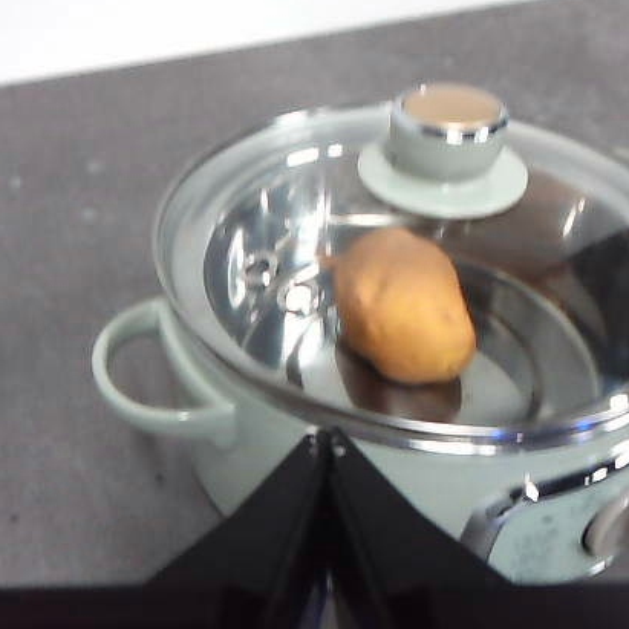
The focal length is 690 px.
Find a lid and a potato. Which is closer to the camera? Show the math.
Lid: at (594, 286), depth ≈ 36.2 cm
Potato: at (403, 314), depth ≈ 32.8 cm
Depths: 32.8 < 36.2
Closer: potato
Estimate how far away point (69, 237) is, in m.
0.52
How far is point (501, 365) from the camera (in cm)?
39.9
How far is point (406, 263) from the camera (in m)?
0.34
